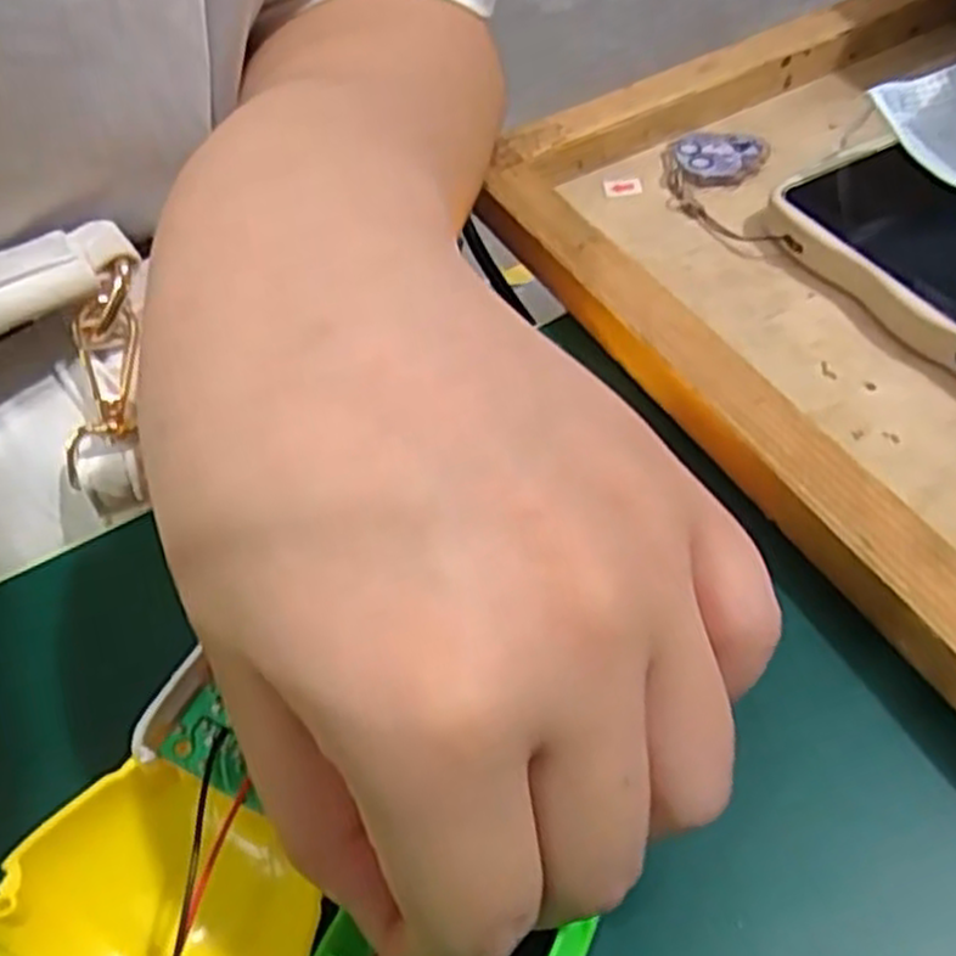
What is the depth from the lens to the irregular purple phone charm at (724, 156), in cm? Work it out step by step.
Edge pixels: (667, 149), (768, 155)
Physical span across the view ≈ 3.4 cm
Apparent span = √((768 − 667)² + (155 − 149)²) = 101 px
Focal length ≈ 910 px
Depth = focal length × physical span / apparent span = 910 × 3.4 / 101 = 30.6 cm
